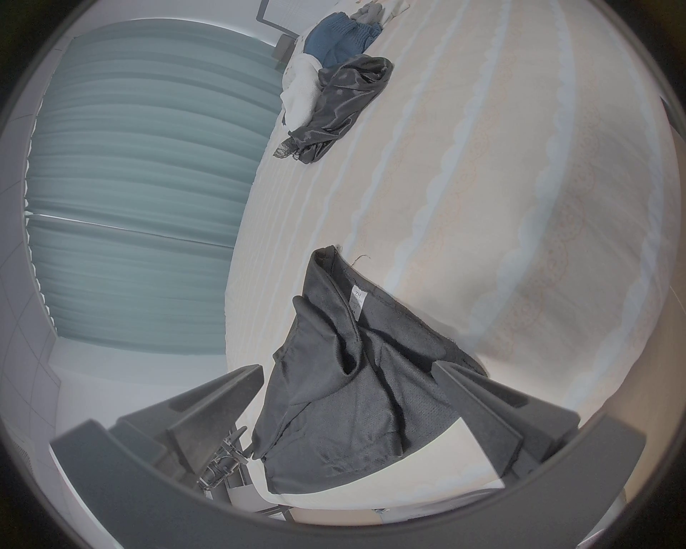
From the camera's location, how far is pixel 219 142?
1.03 m

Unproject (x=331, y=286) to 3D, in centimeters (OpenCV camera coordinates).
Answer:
(-1.1, 1.2, 18.4)

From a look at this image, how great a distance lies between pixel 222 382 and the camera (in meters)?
0.06

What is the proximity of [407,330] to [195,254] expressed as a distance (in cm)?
184.7

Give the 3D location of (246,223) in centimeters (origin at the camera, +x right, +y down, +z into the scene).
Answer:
(-54.1, -28.5, 95.5)

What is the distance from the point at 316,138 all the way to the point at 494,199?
0.29 m

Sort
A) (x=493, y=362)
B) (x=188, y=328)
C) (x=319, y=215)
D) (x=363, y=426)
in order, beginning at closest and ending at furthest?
1. (x=493, y=362)
2. (x=363, y=426)
3. (x=319, y=215)
4. (x=188, y=328)

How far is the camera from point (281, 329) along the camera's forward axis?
0.33 m

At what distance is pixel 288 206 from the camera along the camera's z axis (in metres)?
0.38

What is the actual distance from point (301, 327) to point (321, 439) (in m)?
0.14

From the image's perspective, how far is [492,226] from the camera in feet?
0.31

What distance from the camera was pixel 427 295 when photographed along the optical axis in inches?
5.04

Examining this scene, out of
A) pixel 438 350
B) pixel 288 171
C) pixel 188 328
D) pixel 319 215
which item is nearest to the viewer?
pixel 438 350

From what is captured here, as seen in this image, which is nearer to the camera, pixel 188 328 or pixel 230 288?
pixel 230 288

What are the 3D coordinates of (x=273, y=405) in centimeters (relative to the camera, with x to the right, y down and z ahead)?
(-12.7, 24.1, 28.9)

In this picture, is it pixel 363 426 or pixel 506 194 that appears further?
pixel 363 426

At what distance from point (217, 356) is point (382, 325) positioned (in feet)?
9.37

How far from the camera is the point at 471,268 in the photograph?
0.340ft

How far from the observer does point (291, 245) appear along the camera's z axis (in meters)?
0.34

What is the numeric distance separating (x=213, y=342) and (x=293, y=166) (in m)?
2.47

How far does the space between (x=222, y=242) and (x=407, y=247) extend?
5.708 feet

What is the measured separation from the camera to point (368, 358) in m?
0.15

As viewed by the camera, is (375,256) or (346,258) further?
(346,258)
